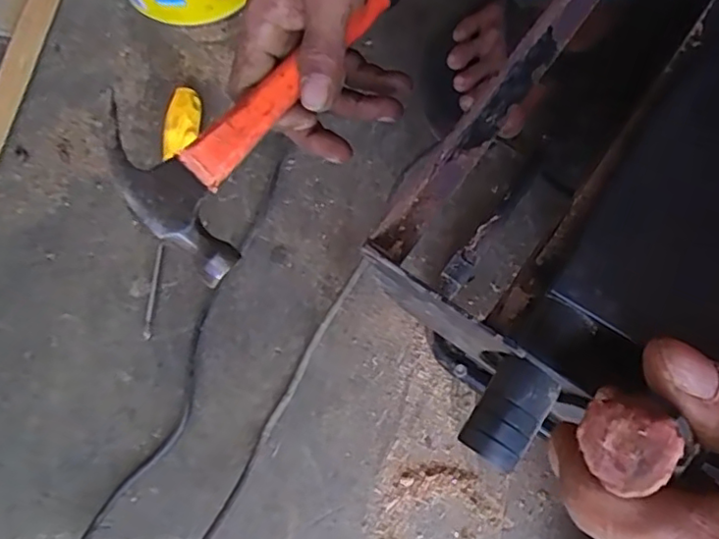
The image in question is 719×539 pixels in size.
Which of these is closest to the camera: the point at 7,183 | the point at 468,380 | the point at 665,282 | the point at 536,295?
the point at 665,282

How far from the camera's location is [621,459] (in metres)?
0.132

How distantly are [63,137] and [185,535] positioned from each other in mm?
371

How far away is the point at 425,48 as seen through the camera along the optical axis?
1.910 feet

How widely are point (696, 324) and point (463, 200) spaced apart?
0.298m

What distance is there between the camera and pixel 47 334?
1.795ft

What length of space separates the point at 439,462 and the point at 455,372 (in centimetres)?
7.8

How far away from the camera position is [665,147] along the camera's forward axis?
0.284 meters

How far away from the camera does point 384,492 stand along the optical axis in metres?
0.490

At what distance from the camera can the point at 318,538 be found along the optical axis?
1.595ft

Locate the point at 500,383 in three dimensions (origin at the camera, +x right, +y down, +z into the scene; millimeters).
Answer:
(69, 54, 285)

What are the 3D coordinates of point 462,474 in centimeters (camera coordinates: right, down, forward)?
(8.5, 16.6, 48.6)

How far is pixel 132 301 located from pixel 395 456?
261 millimetres

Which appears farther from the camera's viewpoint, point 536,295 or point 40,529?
point 40,529

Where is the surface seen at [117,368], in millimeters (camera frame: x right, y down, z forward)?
(-197, 82, 535)

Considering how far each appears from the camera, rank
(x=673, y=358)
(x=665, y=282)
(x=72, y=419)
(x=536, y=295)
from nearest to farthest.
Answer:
(x=673, y=358)
(x=665, y=282)
(x=536, y=295)
(x=72, y=419)

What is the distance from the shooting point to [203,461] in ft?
1.668

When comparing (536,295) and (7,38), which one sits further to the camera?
(7,38)

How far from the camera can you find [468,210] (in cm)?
54.3

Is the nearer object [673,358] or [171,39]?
[673,358]

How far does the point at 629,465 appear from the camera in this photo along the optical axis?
0.131m

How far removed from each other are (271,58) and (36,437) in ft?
1.225

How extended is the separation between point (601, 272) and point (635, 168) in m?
0.057
